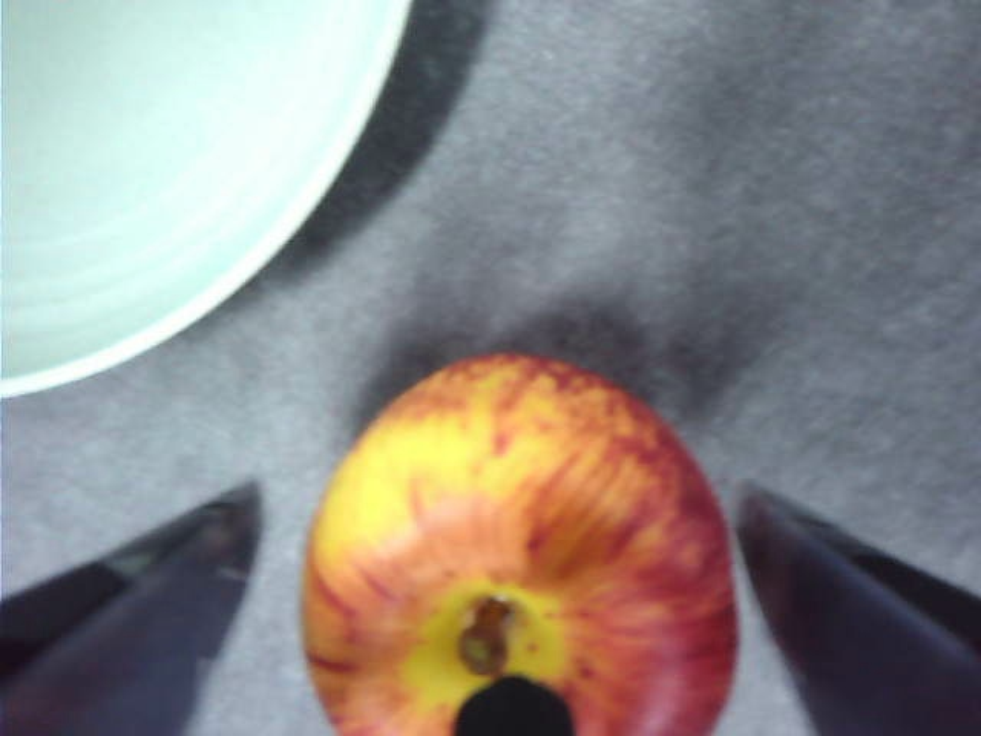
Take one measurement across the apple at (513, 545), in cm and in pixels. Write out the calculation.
Physical span ≈ 6.0 cm
Edge pixels: (308, 545), (728, 545)
Span in the image = 728 - 308 = 420 px
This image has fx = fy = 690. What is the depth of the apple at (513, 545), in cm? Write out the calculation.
Depth = focal length * physical span / span in the image = 690 * 6.0 / 420 = 9.9 cm
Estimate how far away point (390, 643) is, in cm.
9.6
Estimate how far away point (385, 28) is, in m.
0.12
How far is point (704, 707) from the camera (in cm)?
9.3
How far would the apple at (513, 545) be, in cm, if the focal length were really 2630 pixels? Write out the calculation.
Depth = focal length * physical span / span in the image = 2630 * 6.0 / 420 = 37.6 cm
